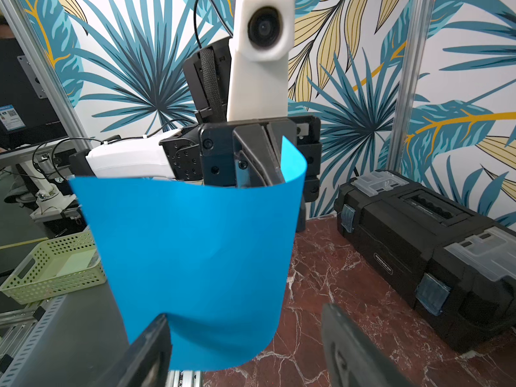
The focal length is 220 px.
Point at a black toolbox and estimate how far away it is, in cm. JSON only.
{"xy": [445, 261], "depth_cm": 41.0}
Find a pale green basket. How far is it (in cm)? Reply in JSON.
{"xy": [56, 268], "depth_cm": 81.8}
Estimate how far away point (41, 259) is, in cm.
81.5
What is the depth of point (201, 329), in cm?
8.8
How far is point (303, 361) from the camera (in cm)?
47.1
